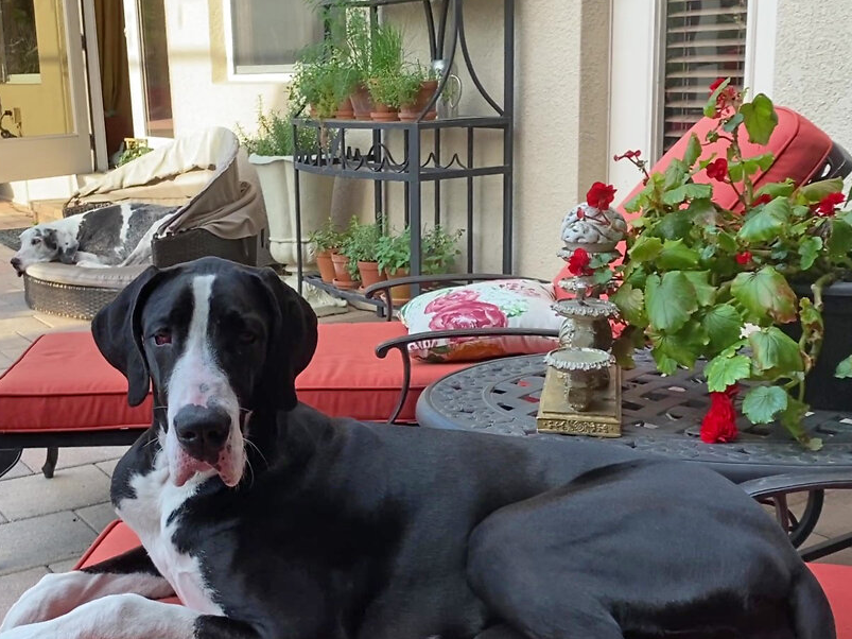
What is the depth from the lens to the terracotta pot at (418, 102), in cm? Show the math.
Opposite edges: (425, 80), (425, 119)
Real span across the view ≈ 19.3 cm
Span in the image = 119 − 80 = 39 px
Focal length ≈ 1110 px
Distance = focal length × real span ÷ span in the image = 1110 × 19.3 ÷ 39 = 549.3 cm
